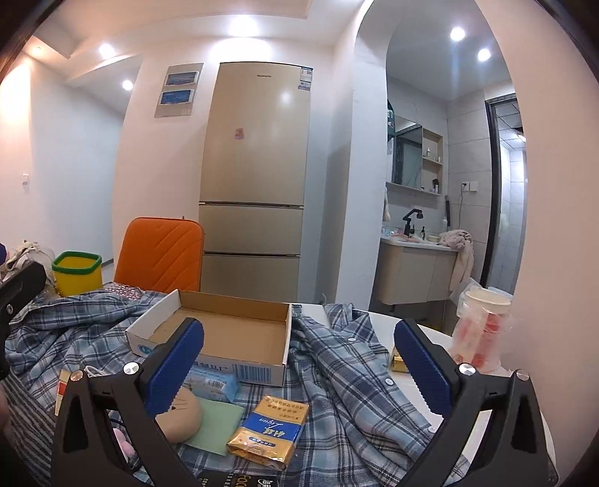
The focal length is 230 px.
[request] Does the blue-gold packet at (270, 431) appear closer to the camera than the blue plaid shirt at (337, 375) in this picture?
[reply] Yes.
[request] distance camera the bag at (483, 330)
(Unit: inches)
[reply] 9.7
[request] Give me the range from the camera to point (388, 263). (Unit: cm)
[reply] 141.0
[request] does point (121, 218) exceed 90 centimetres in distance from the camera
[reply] Yes.
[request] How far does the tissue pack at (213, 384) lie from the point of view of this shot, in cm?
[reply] 21.9
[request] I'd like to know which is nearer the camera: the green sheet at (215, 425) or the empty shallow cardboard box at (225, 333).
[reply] green sheet
